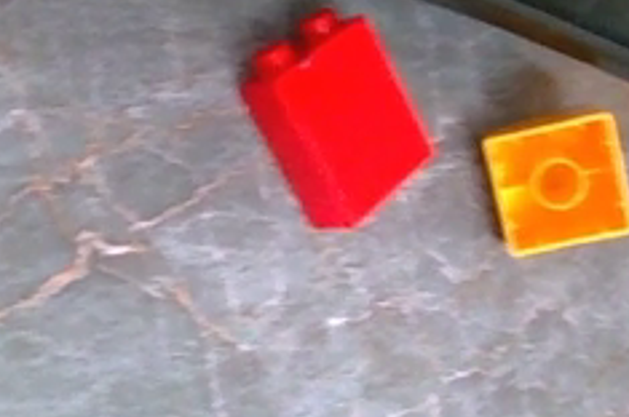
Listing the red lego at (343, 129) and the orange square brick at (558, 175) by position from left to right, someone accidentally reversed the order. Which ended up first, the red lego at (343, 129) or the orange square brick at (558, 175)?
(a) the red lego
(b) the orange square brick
b
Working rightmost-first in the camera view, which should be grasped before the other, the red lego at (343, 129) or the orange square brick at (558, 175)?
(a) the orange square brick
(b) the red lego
a
